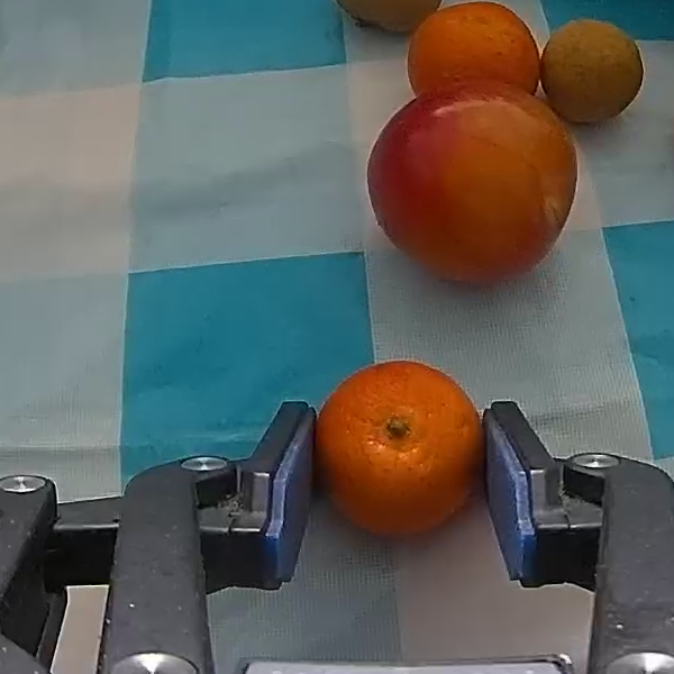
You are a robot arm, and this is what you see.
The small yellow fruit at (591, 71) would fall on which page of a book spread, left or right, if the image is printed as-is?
Right.
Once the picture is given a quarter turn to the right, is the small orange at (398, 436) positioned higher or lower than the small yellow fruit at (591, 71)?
Higher.
